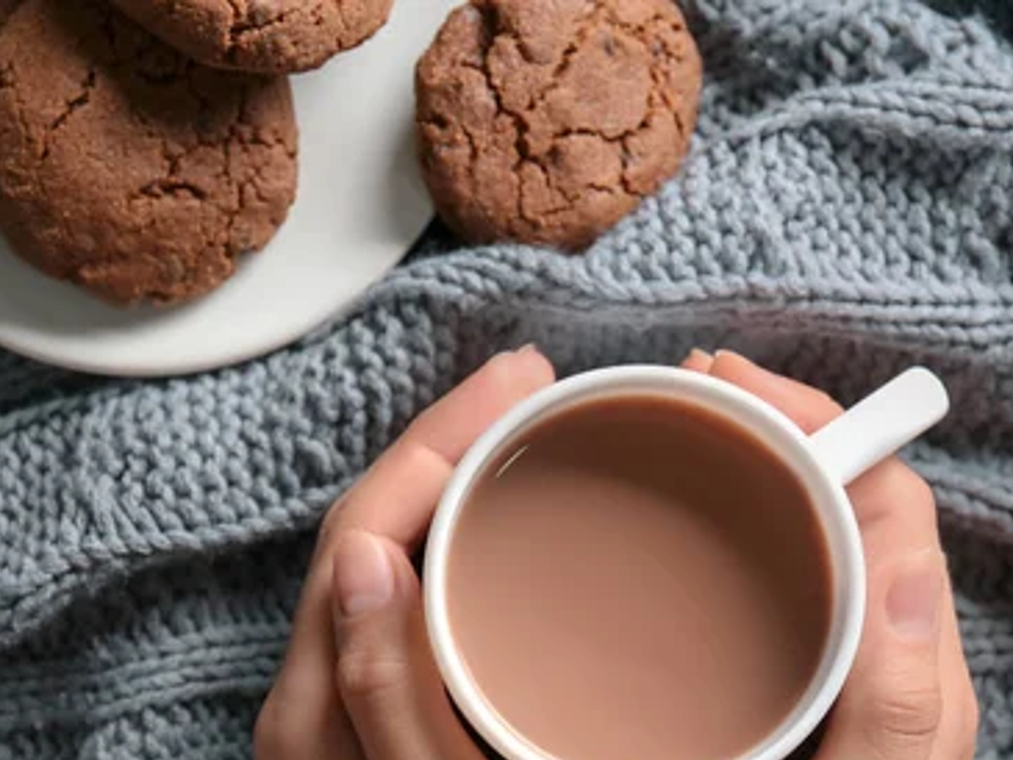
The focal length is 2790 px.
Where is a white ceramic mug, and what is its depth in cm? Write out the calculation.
Location: (820, 484)
Opposite edges: (464, 711), (936, 378)
Size in pixels = √((936 − 464)² + (711 − 378)²) = 578 px
Physical size ≈ 11.9 cm
Distance from the camera = focal length × physical size / size in pixels = 2790 × 11.9 / 578 = 57.4 cm
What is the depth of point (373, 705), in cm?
59.6
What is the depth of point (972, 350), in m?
0.650
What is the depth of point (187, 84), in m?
0.622
